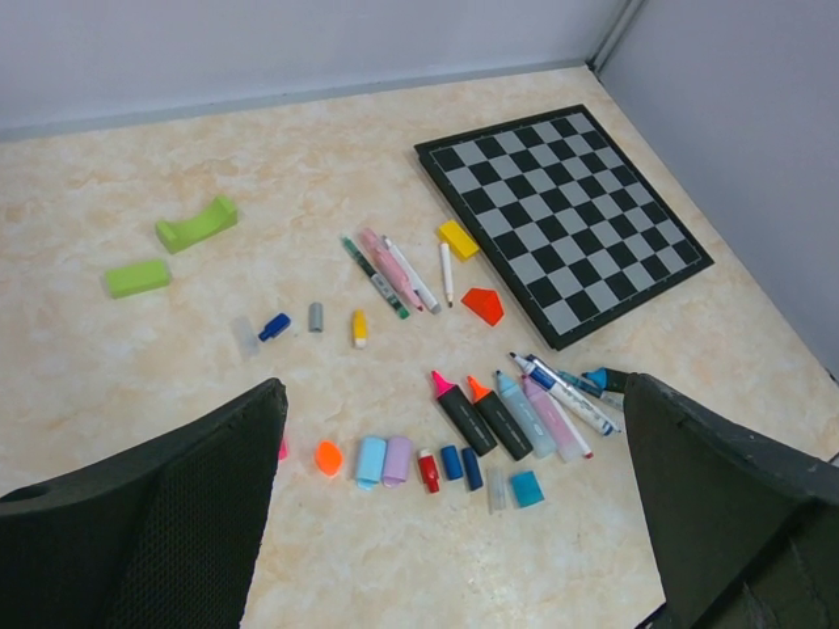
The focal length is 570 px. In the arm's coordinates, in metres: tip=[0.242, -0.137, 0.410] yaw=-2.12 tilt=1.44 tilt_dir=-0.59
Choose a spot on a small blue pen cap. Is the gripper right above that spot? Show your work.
Small blue pen cap: at (451, 461)
Going straight down, the gripper lands at: (318, 582)
Error right in the picture ≈ 0.111 m
Error up in the picture ≈ 0.109 m
Picture right, in the arm's axes = (cos(yaw), sin(yaw)) = (cos(-2.12), sin(-2.12)) = (-0.522, -0.853)
Picture up, in the arm's axes = (-sin(yaw), cos(yaw)) = (0.853, -0.522)
Move = error right × picture right + error up × picture up = 0.111 × (-0.522, -0.853) + 0.109 × (0.853, -0.522) = (0.035, -0.152) m
Goal = tip + move = (0.242, -0.137) + (0.035, -0.152) = (0.277, -0.289) m
Distance to move = √(0.035² + (-0.152)²) = 0.156 m
Lined up (within 0.02 m)? 0.156 ≥ 0.02, so no
